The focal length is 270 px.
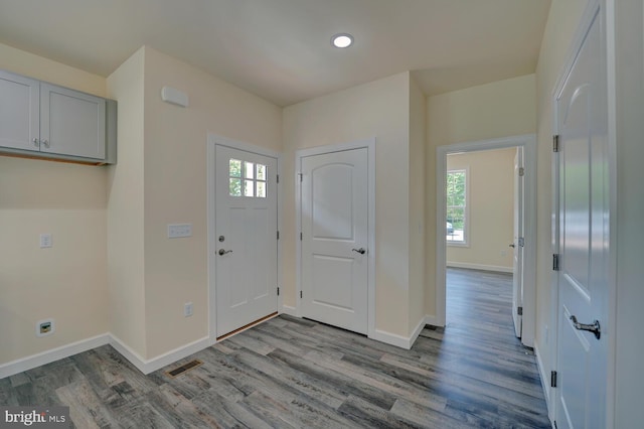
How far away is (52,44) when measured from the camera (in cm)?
217

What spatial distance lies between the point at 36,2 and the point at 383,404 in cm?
354

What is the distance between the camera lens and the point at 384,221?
9.11 ft

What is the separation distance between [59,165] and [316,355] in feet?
9.60

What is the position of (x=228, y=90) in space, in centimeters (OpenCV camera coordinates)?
(-99, -133, 287)

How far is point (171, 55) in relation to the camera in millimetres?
2369

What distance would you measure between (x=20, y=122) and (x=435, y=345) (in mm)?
4026

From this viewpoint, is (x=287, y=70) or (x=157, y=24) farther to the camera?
(x=287, y=70)

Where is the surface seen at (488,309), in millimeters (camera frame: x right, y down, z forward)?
(2269, 1296, 3664)

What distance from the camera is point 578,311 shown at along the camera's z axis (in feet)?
4.06

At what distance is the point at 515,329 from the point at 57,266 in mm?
4648

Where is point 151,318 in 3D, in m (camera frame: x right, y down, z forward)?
(-1.43, 0.87, 2.26)

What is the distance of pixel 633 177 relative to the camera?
2.37 feet

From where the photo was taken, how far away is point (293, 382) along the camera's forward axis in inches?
84.1

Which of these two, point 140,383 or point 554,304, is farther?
point 140,383

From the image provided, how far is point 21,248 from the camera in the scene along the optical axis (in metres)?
2.27

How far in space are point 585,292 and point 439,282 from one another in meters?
2.06

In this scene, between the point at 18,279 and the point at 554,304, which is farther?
the point at 18,279

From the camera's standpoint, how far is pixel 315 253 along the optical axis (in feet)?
10.7

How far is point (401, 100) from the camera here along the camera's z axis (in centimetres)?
266

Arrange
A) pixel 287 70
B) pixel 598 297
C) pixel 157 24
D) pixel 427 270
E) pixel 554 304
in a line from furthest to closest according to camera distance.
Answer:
pixel 427 270 > pixel 287 70 > pixel 157 24 > pixel 554 304 > pixel 598 297

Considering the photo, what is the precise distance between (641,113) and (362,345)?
8.52 ft

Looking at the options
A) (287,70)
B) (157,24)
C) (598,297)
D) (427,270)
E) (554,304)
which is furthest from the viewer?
(427,270)
